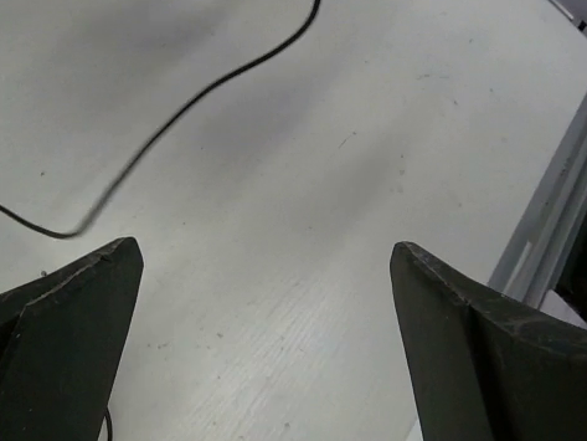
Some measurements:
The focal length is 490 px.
Quick one: depth of pixel 480,398 (millimeters)? Tell me briefly.
It's roughly 84 mm from the lens.

What's the distance from my viewpoint to pixel 159,303 (millimeters)? Tell me briefly.
It's 286 mm away.

From where this photo was taken, how far away is pixel 508,1 (millimeters)? Tell me briefly.
It's about 512 mm away.

Pixel 505,369 vs pixel 416,102: is the first one farther from the camera? Answer yes or no.
no

Pixel 508,1 from pixel 20,50, distance (millimeters)? Tell me briefly.
That's roughly 473 mm.

distance pixel 159,303 and pixel 505,369
Answer in millimeters. Tell me briefly.
They're about 239 mm apart.

